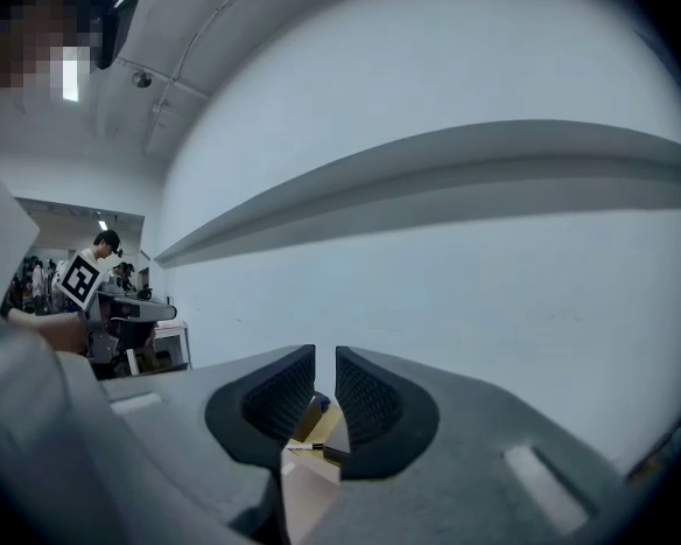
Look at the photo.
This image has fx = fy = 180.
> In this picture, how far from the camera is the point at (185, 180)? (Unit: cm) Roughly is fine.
98 cm
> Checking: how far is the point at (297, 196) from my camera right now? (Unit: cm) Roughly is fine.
54 cm
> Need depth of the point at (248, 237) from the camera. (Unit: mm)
789 mm
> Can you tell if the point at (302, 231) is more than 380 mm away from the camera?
Yes
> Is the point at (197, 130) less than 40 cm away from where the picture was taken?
No
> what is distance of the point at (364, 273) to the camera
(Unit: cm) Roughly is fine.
51 cm
